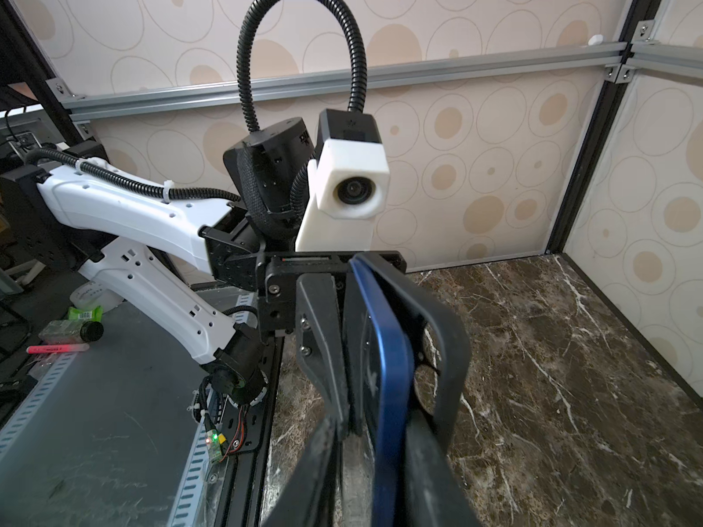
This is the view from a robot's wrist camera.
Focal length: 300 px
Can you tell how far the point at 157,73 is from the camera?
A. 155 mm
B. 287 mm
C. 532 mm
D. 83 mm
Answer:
C
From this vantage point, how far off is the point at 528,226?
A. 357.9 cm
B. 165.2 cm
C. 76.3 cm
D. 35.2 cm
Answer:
C
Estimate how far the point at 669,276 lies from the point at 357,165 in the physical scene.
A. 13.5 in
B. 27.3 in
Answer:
B
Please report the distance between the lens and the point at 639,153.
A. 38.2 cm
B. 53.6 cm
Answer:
B
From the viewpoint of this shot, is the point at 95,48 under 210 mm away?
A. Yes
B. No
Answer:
B
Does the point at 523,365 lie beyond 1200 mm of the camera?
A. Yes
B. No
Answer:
B
